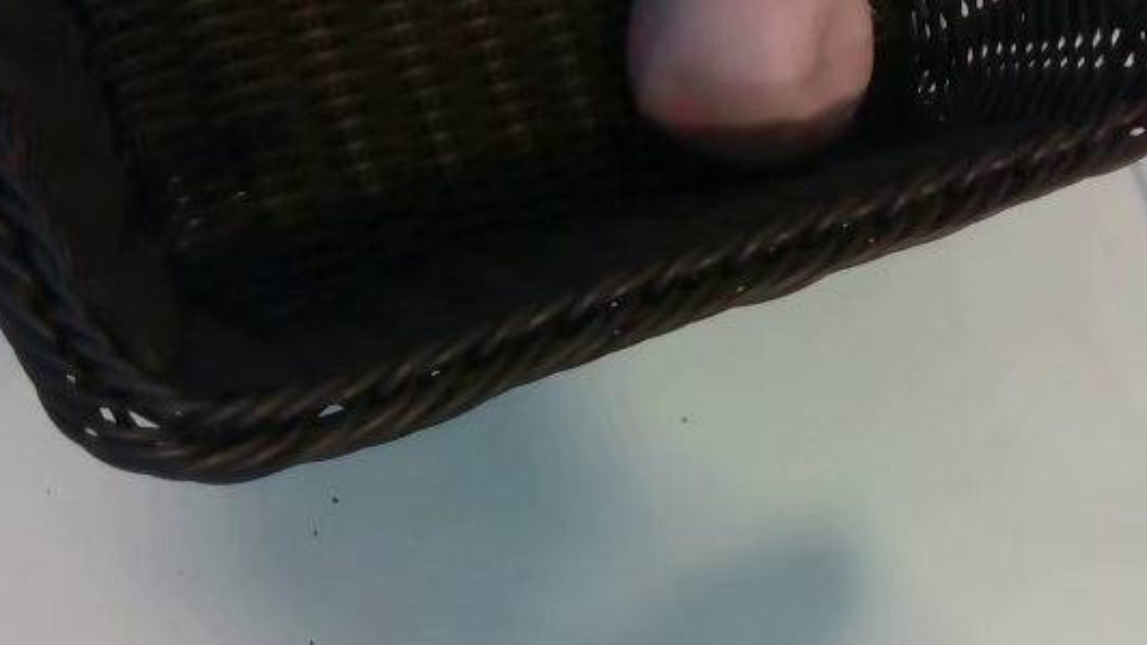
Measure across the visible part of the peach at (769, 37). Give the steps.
True size: about 7.1 cm
Endpoints: (628, 37), (874, 37)
Apparent size = 874 - 628 = 246 px
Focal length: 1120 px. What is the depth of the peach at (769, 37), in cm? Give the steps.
Depth = focal length * true size / apparent size = 1120 * 7.1 / 246 = 32.3 cm
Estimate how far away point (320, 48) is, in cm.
29.9
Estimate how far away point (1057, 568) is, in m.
0.406
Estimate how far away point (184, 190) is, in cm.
28.8
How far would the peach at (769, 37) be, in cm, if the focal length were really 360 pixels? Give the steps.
Depth = focal length * true size / apparent size = 360 * 7.1 / 246 = 10.4 cm
